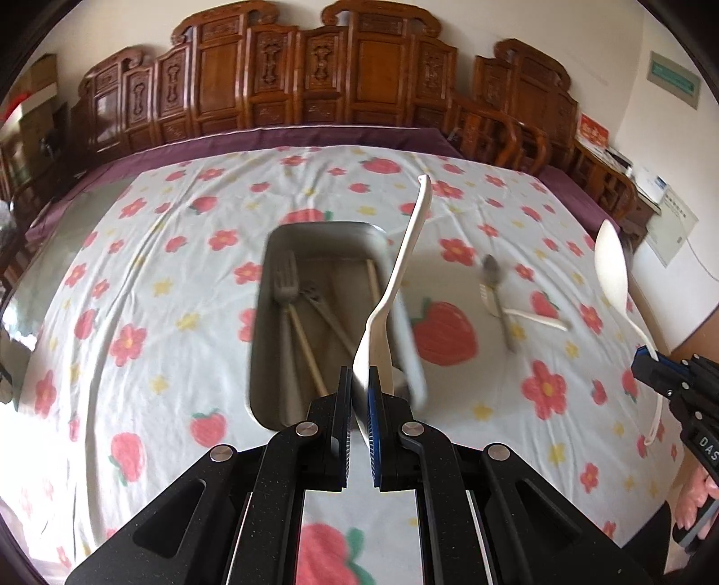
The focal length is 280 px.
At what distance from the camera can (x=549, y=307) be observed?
0.316 m

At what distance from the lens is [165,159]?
77.2cm

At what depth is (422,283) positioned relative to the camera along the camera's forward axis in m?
0.317

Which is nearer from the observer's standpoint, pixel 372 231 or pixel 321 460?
pixel 321 460

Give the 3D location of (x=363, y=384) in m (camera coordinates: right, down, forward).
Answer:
(0.002, 0.032, 0.110)

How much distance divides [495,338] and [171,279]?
0.394m

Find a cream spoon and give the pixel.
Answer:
(397, 274)

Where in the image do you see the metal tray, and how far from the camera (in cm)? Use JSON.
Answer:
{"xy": [265, 279], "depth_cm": 24.6}

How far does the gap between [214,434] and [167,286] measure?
196 mm

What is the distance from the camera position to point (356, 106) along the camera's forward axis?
3.177 ft

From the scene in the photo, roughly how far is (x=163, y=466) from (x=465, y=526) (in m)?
0.247

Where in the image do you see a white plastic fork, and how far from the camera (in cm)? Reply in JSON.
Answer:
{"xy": [530, 315], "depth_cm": 30.0}

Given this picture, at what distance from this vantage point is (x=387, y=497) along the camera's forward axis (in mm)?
179

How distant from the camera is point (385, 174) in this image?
47.9 cm

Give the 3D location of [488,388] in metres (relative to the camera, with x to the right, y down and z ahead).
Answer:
(0.126, 0.080, 0.242)

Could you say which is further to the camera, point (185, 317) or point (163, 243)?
point (163, 243)

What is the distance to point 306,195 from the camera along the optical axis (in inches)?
16.20

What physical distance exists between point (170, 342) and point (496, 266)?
40.1cm

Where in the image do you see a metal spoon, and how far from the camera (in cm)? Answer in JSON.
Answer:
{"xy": [492, 270], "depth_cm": 32.7}

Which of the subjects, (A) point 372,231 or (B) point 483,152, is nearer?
(A) point 372,231

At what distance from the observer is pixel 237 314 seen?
269 millimetres
